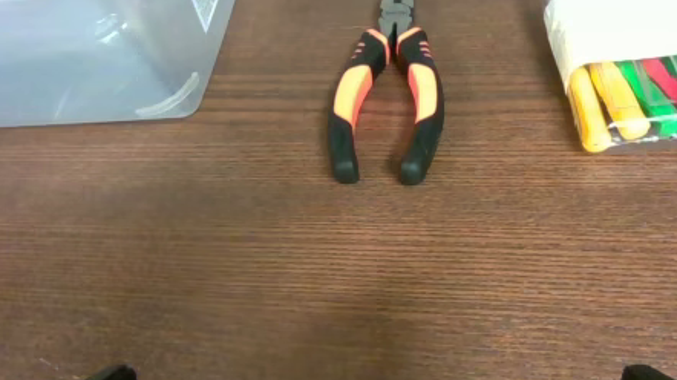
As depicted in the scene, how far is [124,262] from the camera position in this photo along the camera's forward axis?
0.229 metres

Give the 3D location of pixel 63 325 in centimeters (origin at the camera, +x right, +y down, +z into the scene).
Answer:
(-11.7, 5.8, 21.7)

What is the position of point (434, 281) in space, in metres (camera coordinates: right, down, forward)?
(0.039, 0.037, 0.198)

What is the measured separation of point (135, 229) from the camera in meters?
0.239

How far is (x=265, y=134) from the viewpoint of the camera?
257 millimetres

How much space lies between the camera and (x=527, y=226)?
8.02 inches

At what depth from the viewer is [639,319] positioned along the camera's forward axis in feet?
0.574

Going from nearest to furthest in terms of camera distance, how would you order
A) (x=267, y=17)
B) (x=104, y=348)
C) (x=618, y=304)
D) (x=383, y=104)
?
(x=618, y=304), (x=104, y=348), (x=383, y=104), (x=267, y=17)

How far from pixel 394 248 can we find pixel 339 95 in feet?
0.262

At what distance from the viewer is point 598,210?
202 millimetres

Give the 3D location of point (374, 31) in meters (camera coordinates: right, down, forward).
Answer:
(0.019, -0.083, 0.263)

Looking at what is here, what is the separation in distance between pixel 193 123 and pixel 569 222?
0.192 m

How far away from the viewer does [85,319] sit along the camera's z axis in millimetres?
217

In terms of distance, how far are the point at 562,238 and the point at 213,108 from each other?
0.188 m

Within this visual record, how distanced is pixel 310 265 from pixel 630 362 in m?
0.127

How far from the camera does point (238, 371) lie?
0.631ft

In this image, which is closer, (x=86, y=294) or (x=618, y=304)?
(x=618, y=304)

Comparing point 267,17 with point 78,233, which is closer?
point 78,233

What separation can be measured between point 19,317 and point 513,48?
270mm

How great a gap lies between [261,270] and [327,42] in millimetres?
143

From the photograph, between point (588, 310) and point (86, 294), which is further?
point (86, 294)

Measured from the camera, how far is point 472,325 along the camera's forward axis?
185mm

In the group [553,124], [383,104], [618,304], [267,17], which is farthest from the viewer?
[267,17]
